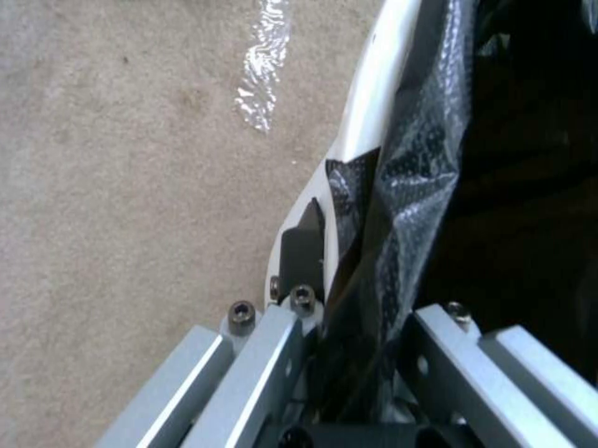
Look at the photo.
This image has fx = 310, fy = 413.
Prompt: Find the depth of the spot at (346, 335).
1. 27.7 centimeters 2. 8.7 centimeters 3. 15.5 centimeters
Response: 2

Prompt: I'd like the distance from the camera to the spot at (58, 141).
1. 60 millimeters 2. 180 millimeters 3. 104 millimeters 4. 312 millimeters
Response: 4

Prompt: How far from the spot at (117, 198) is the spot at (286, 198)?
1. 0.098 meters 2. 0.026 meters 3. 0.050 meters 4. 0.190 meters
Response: 4

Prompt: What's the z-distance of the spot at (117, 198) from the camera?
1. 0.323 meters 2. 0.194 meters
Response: 1

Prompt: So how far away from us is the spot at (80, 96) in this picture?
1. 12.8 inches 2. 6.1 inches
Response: 1

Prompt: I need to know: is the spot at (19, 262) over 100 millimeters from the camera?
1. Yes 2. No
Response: 1

